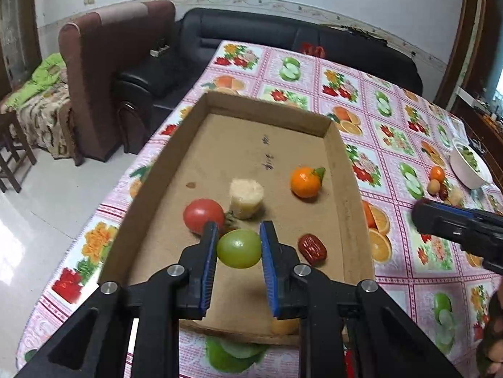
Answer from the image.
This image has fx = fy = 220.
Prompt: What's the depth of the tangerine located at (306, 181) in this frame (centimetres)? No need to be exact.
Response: 23 centimetres

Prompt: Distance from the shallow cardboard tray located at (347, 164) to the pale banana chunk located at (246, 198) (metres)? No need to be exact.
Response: 0.14 metres

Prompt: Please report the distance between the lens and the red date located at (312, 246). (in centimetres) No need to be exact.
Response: 18 centimetres

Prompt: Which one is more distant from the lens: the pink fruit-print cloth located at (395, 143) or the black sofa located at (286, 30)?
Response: the black sofa

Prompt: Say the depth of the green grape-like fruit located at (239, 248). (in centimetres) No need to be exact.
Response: 11 centimetres

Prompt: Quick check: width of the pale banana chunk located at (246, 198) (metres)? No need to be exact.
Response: 0.03 metres

